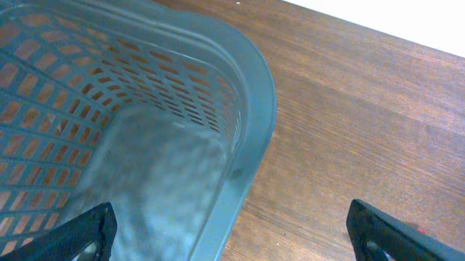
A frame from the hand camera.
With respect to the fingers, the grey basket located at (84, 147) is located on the left.
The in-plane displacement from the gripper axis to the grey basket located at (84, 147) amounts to 247 mm to the left and 124 mm down.
